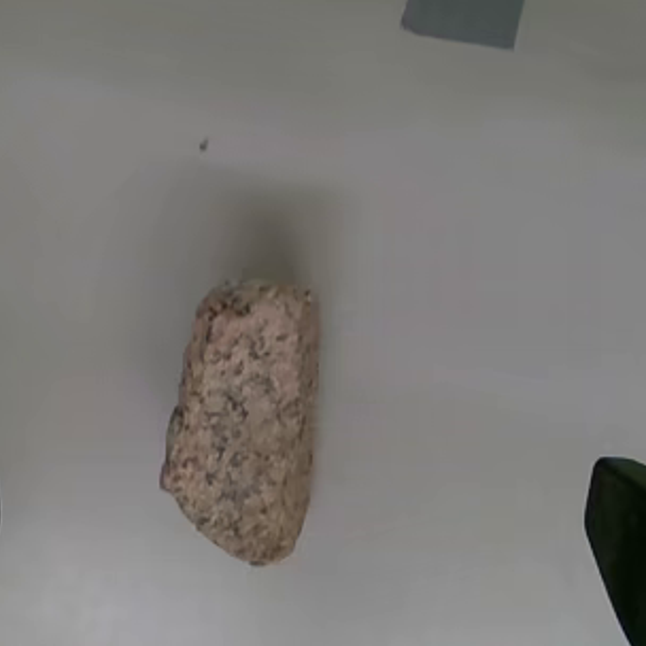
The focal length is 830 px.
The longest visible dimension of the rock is 6 cm.
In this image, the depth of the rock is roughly 17 cm.
